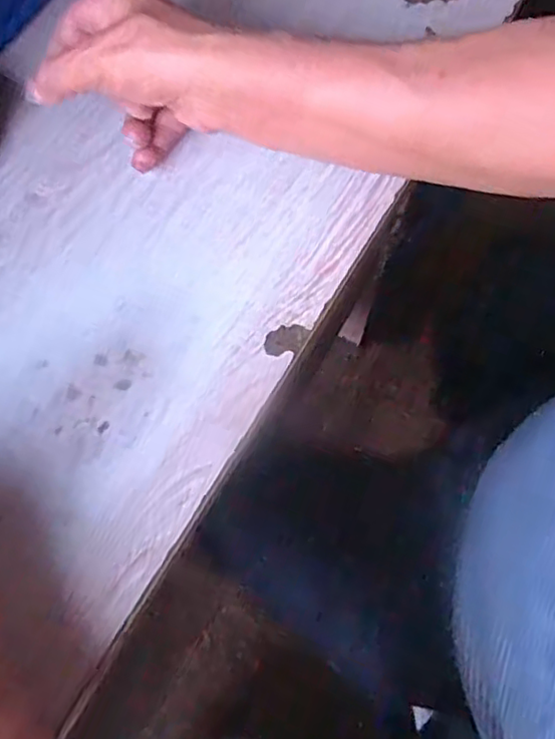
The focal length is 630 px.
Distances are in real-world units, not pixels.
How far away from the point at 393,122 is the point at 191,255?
14.8 cm

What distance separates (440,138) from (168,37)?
0.149 metres

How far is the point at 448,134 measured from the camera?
0.299 metres

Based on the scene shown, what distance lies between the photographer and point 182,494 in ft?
1.154

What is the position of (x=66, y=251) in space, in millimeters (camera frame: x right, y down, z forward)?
(-129, -75, 389)

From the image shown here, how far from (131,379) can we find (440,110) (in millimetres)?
222

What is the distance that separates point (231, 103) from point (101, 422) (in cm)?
18.9

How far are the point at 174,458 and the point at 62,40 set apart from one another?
0.271 meters

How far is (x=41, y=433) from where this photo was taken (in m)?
0.360

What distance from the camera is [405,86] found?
0.292 metres

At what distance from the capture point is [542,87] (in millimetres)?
274

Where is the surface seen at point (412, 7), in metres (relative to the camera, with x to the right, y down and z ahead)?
(0.101, -0.272, 0.446)

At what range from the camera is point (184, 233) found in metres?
0.391

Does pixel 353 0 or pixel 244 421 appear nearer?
pixel 244 421

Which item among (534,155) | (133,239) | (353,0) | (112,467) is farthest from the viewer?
(353,0)

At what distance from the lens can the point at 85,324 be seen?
1.247 ft

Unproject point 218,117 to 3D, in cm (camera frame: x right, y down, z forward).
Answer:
(-3.2, -14.1, 34.1)

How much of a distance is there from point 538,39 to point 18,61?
32.5 centimetres

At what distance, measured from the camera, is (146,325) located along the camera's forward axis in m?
0.379

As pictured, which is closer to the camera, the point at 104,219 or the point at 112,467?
the point at 112,467

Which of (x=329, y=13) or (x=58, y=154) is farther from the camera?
(x=329, y=13)

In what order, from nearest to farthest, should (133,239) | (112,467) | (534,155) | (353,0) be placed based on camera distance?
(534,155) < (112,467) < (133,239) < (353,0)

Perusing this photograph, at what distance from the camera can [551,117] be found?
0.279m
